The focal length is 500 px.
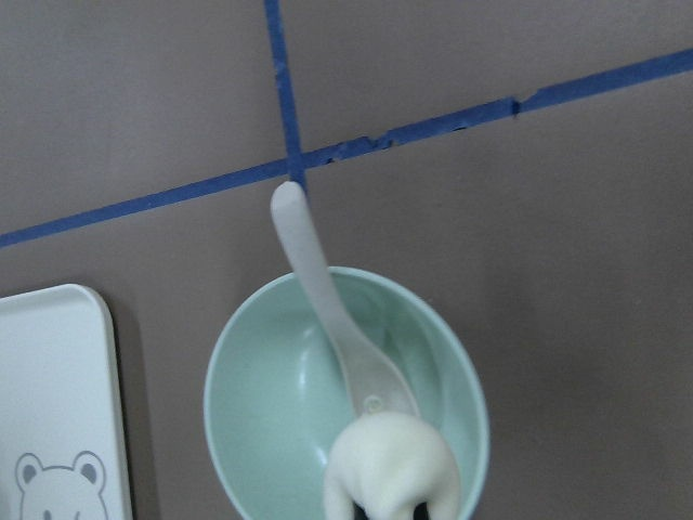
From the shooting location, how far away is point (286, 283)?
0.24m

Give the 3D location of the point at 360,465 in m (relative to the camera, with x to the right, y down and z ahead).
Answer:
(0.004, 0.060, 0.144)

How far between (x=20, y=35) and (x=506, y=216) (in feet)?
1.31

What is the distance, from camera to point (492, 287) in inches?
9.93

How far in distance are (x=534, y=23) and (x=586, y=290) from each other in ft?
0.44

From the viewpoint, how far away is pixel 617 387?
0.23 metres

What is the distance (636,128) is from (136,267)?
302mm

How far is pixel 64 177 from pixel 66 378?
0.15 metres

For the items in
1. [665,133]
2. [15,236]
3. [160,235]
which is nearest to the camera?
[665,133]

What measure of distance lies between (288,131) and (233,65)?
61 millimetres

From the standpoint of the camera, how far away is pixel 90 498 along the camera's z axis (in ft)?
1.12

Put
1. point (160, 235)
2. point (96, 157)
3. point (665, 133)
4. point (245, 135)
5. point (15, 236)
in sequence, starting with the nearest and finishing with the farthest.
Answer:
point (665, 133) → point (245, 135) → point (160, 235) → point (96, 157) → point (15, 236)

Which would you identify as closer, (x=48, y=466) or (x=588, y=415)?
(x=588, y=415)

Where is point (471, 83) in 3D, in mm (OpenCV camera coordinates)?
(64, -91, 260)

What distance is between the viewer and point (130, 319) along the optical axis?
33.7 cm

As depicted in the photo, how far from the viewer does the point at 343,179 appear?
0.28m

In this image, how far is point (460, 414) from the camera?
0.23 metres

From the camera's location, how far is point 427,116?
26.8cm

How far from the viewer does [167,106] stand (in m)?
0.33

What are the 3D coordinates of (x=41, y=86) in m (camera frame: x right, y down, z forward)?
(-0.233, -0.131, 0.380)

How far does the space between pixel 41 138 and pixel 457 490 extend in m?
0.38

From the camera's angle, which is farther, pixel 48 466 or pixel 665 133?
pixel 48 466

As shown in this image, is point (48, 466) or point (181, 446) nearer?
point (181, 446)
